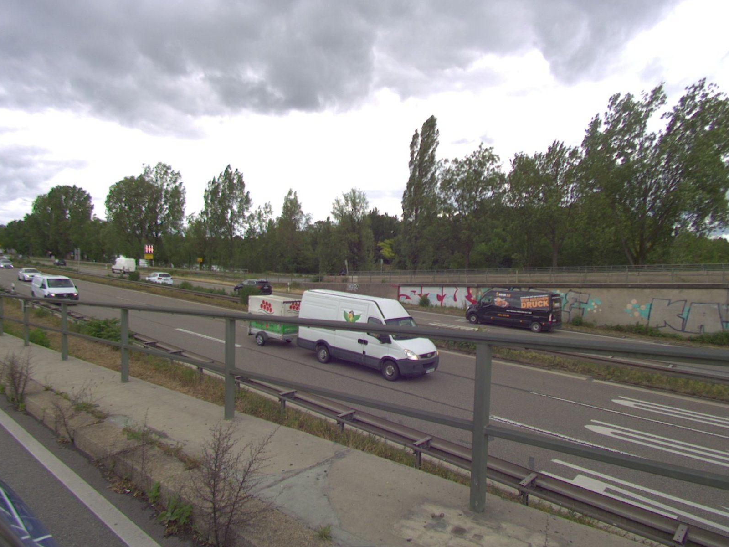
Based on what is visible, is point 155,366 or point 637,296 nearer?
point 155,366

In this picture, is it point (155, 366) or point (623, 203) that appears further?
point (623, 203)

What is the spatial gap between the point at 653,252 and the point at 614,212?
17.9 ft

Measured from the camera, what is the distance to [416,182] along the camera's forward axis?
183ft

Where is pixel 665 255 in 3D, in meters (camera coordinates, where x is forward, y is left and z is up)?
(41.74, -27.68, 1.63)

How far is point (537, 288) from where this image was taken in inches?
1321

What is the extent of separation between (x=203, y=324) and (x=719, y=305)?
30.0 meters

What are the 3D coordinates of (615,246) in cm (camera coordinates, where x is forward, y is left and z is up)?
(4577, -2532, 264)

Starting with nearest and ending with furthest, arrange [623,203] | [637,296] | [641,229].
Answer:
[637,296] → [641,229] → [623,203]

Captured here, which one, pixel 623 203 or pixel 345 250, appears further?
pixel 345 250

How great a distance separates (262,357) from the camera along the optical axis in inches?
722

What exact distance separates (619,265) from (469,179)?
1791 cm

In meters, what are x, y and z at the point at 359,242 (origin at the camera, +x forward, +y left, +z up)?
(64.60, 0.76, 4.27)

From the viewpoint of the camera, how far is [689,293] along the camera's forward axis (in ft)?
90.0

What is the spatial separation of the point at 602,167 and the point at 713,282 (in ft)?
37.6

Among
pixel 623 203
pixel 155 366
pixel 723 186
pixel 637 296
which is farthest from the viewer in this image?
pixel 623 203

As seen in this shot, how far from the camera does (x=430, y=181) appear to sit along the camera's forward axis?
57.0 metres

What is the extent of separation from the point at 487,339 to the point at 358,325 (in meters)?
6.23

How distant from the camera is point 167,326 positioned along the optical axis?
25.2 meters

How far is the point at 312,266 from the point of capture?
77139 millimetres

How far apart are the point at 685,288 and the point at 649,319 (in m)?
2.75

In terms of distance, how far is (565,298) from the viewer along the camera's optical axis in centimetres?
2723

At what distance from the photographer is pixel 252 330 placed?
21.1 m
